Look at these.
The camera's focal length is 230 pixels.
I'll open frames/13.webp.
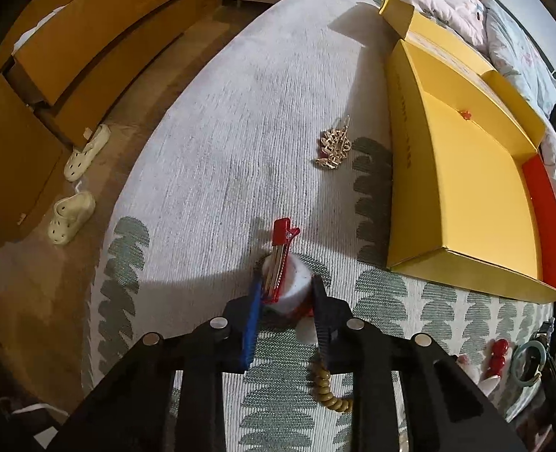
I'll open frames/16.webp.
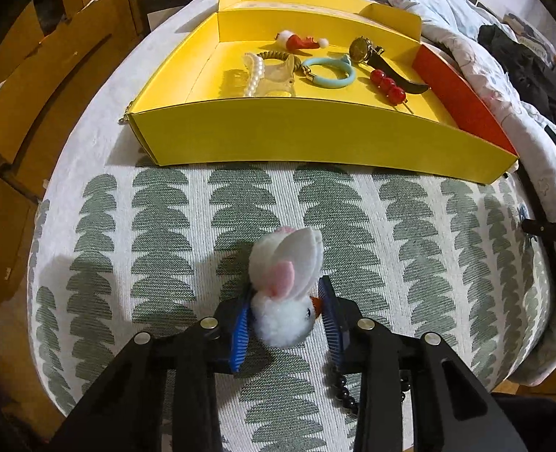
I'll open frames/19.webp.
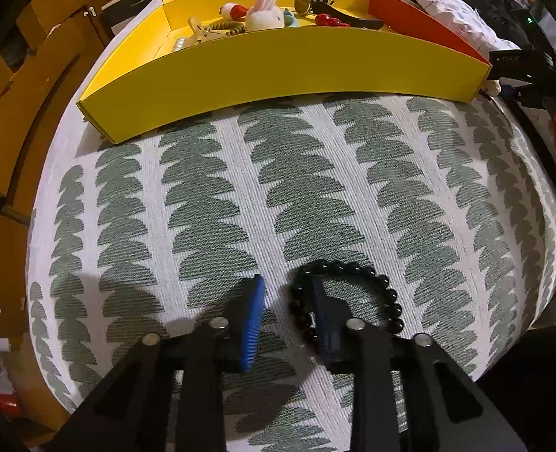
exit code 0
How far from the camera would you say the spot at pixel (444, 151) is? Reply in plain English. Somewhere near 133 mm.
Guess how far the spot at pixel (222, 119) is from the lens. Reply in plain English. About 149 mm from the camera.
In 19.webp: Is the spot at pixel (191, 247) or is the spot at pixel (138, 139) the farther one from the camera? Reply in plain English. The spot at pixel (138, 139) is the more distant one.
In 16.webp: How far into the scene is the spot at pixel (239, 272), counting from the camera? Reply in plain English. The camera is 138 mm from the spot at pixel (239, 272).
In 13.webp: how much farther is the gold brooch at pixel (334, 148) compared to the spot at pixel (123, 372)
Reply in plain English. 101 mm farther.
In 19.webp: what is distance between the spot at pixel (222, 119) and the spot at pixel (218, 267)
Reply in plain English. Best guess: 105 mm.
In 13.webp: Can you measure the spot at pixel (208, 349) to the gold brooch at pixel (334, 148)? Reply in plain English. 142 mm
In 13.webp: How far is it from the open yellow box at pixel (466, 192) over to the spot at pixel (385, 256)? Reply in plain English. roughly 125 mm
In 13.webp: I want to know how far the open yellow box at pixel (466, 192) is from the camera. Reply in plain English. Approximately 160 mm.
